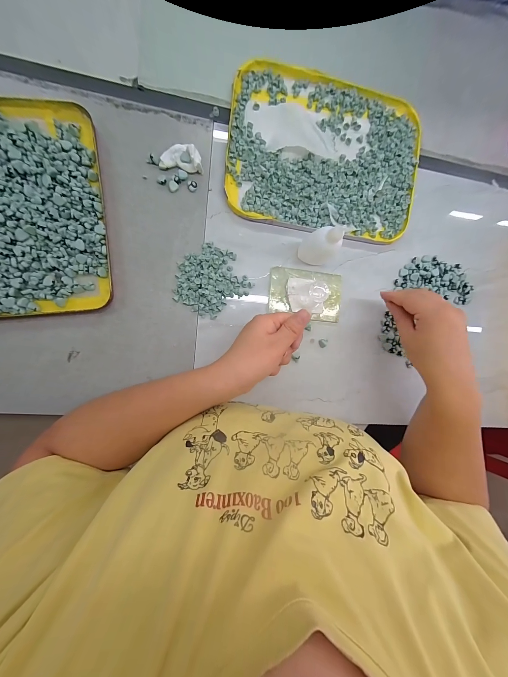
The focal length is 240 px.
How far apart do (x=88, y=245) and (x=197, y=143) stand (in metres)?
0.193

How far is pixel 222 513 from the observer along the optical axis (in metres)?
0.184

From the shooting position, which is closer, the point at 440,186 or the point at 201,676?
the point at 201,676

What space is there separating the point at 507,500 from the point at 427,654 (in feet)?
3.998

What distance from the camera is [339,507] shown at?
7.93 inches

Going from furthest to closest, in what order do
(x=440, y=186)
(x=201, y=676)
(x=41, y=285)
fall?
(x=440, y=186)
(x=41, y=285)
(x=201, y=676)

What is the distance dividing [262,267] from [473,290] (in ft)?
1.131

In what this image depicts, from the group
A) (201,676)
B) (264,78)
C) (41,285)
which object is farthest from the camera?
(264,78)

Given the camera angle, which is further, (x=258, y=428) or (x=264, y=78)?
(x=264, y=78)

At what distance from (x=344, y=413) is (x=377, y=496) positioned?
0.488 feet

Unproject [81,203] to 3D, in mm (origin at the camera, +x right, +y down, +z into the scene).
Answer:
(-203, -159, 283)

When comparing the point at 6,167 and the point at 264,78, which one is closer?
the point at 6,167

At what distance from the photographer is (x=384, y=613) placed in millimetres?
152

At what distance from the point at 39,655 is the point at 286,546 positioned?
14.2 centimetres

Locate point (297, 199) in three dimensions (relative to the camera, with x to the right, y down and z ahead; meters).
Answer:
(0.060, -0.191, 0.331)

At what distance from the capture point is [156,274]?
0.309 metres

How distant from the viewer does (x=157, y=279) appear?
31.0 centimetres

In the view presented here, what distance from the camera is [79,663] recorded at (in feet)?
0.403

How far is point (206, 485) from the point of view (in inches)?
7.79

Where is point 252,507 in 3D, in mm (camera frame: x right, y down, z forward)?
(-1, 133, 190)

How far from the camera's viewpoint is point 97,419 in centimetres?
24.5

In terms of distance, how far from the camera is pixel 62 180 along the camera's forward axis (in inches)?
10.76

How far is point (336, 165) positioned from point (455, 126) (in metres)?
0.231
